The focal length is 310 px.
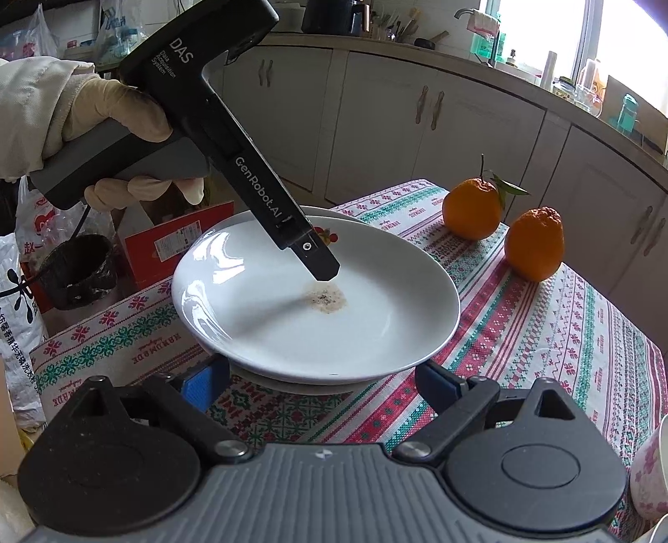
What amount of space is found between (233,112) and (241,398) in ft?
5.73

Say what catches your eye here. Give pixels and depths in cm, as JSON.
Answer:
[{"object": "black pot", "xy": [79, 272], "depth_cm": 73.2}, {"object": "red box", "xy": [180, 242], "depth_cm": 72.2}]

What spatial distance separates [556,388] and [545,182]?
0.97 m

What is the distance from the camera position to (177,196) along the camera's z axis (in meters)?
0.91

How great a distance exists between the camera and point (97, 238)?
71.9 cm

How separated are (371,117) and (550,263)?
3.163ft

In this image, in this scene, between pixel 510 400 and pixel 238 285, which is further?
pixel 238 285

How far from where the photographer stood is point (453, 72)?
743 millimetres

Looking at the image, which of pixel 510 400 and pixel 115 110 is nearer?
pixel 510 400

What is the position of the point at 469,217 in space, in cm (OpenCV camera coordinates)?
(18.0, -8.5, 34.5)

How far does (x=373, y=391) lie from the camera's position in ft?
0.66

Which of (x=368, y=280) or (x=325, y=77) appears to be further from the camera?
(x=325, y=77)

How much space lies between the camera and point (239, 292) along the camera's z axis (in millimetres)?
198

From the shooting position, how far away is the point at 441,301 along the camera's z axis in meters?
0.17

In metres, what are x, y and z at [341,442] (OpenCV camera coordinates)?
(0.011, 0.093, 0.170)

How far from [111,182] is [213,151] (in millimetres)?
85

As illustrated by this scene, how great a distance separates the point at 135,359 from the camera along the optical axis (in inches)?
7.30

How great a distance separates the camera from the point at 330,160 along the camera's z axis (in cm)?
126.3
